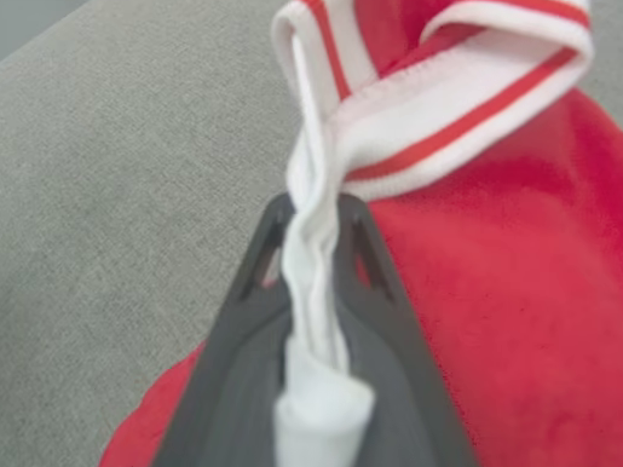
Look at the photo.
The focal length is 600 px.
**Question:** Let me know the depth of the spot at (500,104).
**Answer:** approximately 4.3 inches

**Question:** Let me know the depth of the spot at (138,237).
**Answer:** approximately 10.1 inches

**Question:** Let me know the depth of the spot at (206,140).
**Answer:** approximately 11.1 inches

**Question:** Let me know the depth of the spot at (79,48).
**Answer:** approximately 15.0 inches

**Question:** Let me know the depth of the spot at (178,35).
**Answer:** approximately 14.0 inches

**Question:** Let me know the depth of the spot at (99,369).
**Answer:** approximately 8.9 inches

